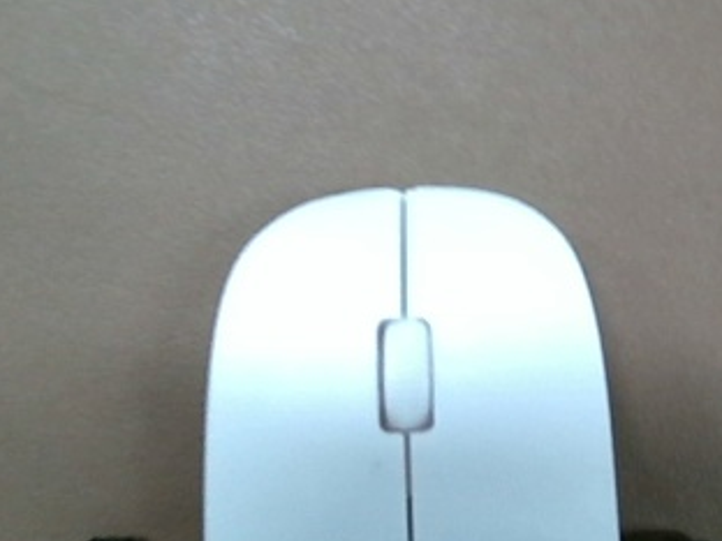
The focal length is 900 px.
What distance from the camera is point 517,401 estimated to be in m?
0.131

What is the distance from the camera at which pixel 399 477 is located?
5.18 inches

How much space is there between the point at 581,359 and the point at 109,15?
0.306 ft

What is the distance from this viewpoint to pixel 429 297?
0.134 metres

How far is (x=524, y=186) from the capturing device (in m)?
0.142

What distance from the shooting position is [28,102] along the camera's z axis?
0.493 feet

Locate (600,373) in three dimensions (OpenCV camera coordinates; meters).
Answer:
(0.036, 0.015, 0.133)

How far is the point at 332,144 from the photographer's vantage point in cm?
14.5

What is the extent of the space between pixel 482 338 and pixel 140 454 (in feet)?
0.195

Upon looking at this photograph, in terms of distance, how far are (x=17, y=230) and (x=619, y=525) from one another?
0.105 meters

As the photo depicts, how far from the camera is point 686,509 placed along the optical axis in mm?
142

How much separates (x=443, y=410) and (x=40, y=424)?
0.067 metres

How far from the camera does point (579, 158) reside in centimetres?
14.1

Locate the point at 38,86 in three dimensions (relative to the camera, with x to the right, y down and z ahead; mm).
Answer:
(-52, -30, 150)

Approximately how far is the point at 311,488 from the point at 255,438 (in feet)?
0.036

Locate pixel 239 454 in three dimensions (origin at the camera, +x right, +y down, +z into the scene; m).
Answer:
(-0.017, 0.027, 0.135)

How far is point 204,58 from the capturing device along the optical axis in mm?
147
